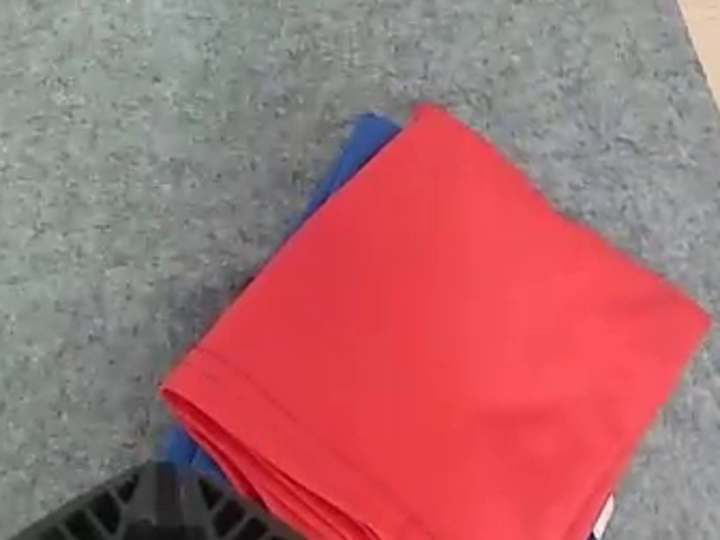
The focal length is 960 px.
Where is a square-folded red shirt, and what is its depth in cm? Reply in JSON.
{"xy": [431, 386], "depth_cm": 33.4}
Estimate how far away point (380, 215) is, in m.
0.350
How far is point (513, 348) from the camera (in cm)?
34.7
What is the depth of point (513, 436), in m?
0.337
